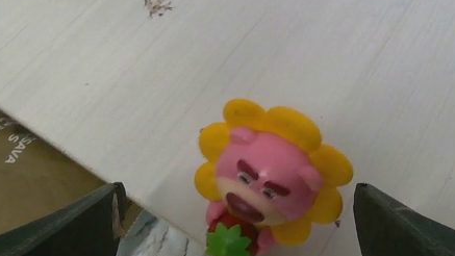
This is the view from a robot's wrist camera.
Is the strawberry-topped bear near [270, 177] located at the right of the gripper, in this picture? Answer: yes
